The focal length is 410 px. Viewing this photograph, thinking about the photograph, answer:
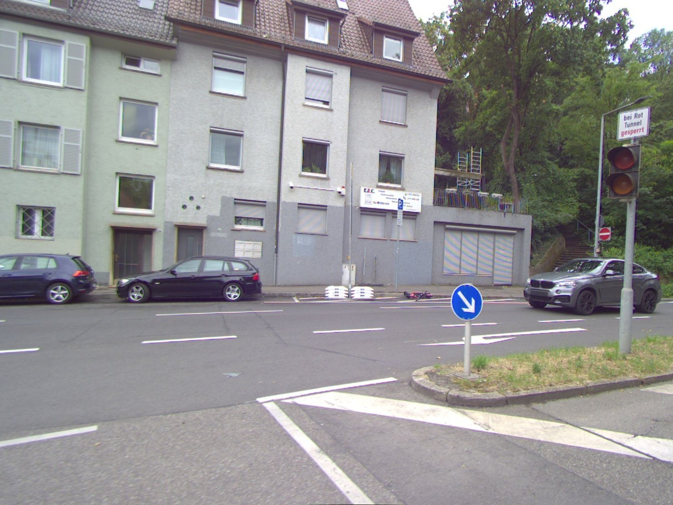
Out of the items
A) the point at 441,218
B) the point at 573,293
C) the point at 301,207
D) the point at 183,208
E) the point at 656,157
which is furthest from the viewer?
the point at 656,157

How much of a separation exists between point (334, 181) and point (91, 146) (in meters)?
9.53

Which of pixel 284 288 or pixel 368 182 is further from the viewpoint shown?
pixel 368 182

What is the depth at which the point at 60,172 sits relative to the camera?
15626 millimetres

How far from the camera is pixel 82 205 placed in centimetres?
1619

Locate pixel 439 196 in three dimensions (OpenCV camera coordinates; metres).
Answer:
(5.30, -2.75, 21.07)

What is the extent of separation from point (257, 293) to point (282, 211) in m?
4.01

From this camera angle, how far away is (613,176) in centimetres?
608

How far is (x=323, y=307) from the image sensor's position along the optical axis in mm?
11415

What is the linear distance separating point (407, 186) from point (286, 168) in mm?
6061

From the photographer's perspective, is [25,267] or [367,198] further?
[367,198]

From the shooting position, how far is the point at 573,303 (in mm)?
14068

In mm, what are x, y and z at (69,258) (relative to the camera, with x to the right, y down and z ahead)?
(-8121, 164, 13084)

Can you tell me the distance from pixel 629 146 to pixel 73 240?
17.2 meters

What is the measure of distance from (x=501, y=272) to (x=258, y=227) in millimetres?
13098

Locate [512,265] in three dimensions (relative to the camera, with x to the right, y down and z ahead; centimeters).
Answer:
(976, 69, 2240)

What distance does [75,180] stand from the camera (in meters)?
15.8

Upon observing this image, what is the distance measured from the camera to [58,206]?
15.6m

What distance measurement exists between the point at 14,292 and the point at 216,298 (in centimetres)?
539

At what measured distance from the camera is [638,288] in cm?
1286

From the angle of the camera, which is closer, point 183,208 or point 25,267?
point 25,267

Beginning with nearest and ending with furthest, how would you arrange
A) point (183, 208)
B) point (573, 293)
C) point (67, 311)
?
point (67, 311)
point (573, 293)
point (183, 208)

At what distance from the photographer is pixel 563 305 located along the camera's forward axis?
13.3 meters
